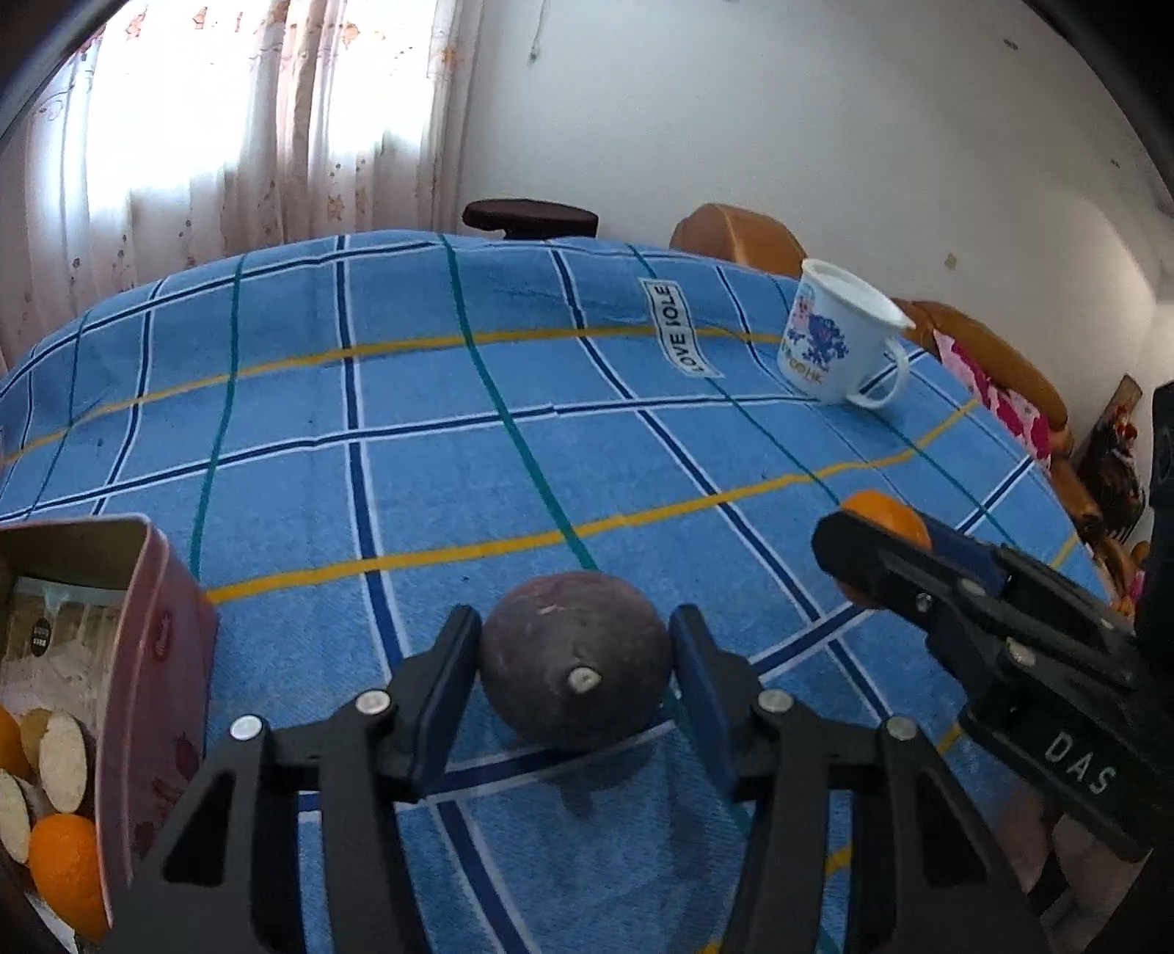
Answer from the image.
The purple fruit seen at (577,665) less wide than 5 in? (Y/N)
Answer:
Y
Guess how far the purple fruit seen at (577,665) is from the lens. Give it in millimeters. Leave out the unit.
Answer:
91
